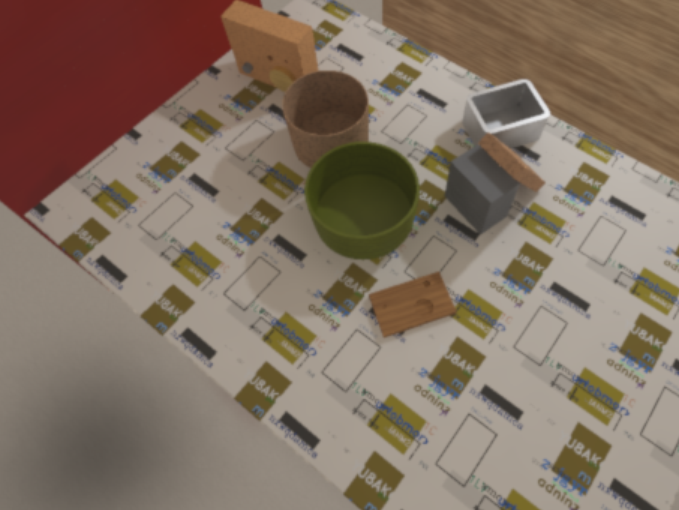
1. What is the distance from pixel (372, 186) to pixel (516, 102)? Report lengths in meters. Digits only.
0.249
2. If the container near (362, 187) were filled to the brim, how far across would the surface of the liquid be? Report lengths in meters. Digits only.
0.130
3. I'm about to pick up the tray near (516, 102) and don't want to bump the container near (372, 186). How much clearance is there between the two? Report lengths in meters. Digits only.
0.117
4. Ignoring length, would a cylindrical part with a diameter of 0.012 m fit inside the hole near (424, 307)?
Yes.
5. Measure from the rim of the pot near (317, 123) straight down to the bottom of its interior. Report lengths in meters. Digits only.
0.077
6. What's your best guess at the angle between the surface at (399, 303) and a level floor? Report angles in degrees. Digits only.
0
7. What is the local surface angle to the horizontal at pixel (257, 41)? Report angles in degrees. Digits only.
90
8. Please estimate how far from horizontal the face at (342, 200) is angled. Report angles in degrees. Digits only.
0
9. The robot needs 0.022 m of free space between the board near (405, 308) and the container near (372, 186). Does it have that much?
Yes.
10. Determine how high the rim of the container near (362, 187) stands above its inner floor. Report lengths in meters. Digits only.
0.061
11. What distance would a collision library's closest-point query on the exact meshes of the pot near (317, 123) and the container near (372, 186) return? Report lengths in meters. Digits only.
0.006
